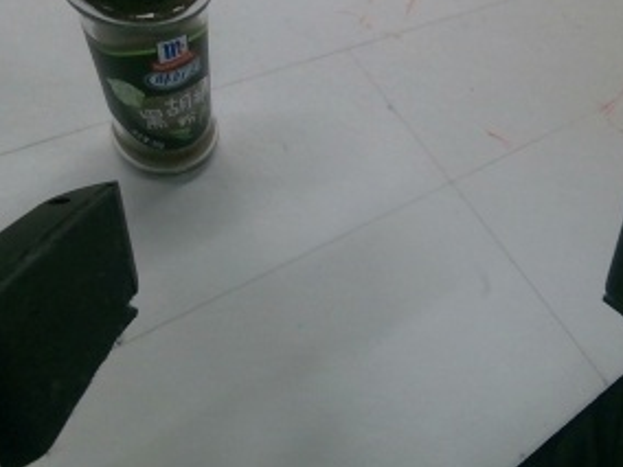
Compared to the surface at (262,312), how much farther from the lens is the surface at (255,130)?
0.038 metres

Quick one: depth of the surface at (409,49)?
0.253 metres

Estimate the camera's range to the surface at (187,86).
0.166 metres

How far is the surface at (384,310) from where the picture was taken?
0.183 metres

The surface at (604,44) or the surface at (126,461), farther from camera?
the surface at (604,44)

